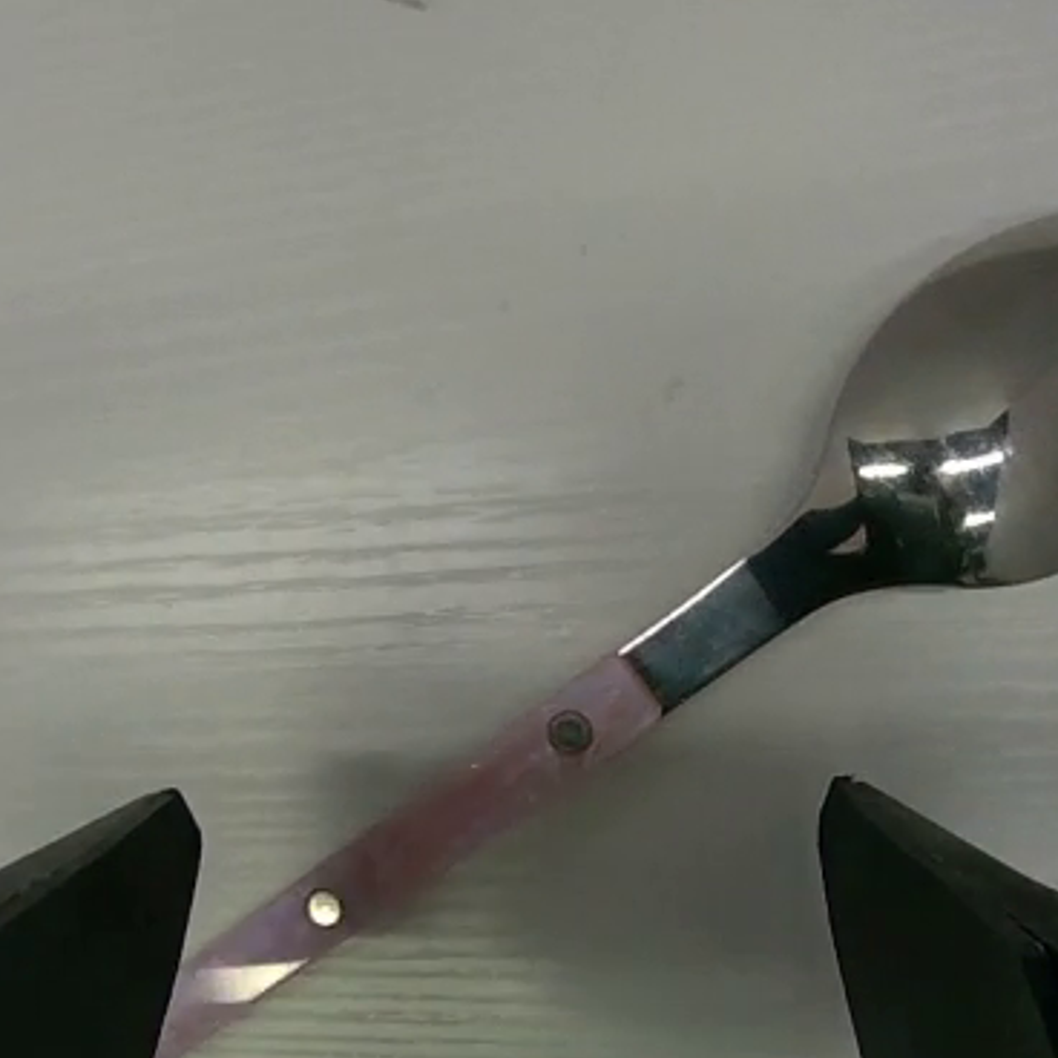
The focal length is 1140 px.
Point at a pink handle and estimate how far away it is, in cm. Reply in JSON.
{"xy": [602, 714], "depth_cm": 16.7}
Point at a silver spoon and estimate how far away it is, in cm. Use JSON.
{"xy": [1036, 401], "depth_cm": 15.1}
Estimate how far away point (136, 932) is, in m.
0.13
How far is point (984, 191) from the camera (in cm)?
15.5
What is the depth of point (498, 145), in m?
0.16
